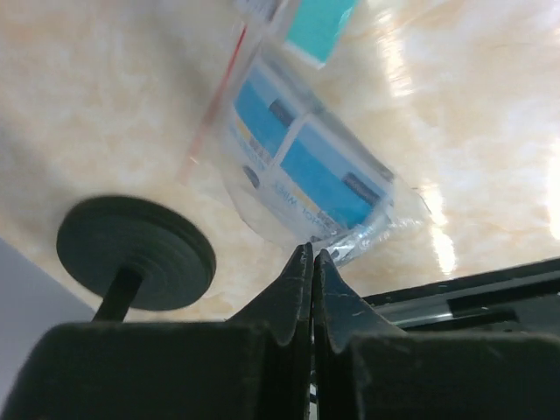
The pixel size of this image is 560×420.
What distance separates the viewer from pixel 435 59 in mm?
173

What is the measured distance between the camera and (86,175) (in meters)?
0.245

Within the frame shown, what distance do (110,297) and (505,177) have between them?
0.851 ft

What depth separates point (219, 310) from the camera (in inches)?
12.96

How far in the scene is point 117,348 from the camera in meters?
0.034

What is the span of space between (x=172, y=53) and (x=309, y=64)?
6.6 centimetres

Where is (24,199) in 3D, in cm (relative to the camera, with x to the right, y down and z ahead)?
(-16.9, -0.7, 26.4)

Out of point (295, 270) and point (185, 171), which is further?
point (185, 171)

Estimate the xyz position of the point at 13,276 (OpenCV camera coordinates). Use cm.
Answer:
(-20.9, 5.2, 31.3)

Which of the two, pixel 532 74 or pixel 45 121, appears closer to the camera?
pixel 532 74

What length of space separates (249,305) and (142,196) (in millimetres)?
183

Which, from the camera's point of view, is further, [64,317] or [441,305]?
[64,317]

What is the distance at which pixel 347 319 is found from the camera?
0.079 m

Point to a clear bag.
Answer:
[311,175]

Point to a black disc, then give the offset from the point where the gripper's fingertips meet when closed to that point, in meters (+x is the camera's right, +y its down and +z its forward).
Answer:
(136,252), offset (-0.110, 0.009, 0.116)

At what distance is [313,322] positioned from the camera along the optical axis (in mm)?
86

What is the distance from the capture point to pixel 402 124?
197 millimetres

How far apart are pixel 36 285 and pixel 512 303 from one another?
0.384m

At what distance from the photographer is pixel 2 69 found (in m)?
0.203
